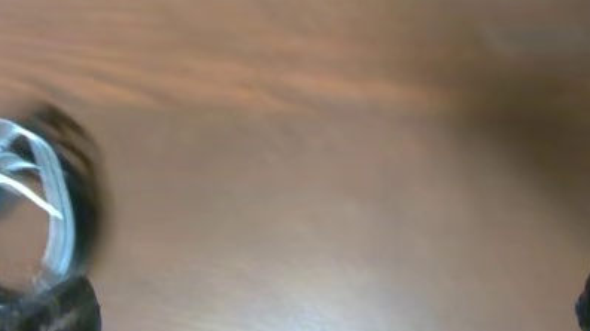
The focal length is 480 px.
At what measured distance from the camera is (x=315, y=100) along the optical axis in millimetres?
295

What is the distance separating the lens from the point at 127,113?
1.099ft

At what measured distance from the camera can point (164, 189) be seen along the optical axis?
0.32m

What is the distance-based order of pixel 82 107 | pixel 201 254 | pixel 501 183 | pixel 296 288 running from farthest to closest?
pixel 82 107 → pixel 201 254 → pixel 296 288 → pixel 501 183

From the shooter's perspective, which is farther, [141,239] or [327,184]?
[141,239]

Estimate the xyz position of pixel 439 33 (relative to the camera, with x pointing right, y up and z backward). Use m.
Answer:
(0.086, 0.079, -0.280)

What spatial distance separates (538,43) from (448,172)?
0.09 meters

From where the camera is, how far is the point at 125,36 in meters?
0.35

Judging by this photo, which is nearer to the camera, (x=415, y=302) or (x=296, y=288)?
(x=415, y=302)

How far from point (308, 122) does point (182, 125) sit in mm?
86

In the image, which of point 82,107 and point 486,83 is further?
point 82,107

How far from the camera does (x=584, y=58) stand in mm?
252

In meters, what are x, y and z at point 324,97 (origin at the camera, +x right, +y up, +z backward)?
(0.019, 0.042, -0.294)

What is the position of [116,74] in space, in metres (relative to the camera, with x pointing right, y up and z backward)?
(-0.124, 0.064, -0.344)

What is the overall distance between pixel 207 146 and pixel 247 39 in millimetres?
75

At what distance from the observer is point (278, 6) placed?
1.036ft

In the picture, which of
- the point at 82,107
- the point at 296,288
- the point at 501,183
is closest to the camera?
the point at 501,183

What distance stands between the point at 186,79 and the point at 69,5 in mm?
125

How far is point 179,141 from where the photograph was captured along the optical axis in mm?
318

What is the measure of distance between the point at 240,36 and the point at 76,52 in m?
0.13

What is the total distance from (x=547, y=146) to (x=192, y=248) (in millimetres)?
213

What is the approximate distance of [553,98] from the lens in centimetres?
25.4

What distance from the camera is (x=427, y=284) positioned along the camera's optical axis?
25.6 cm
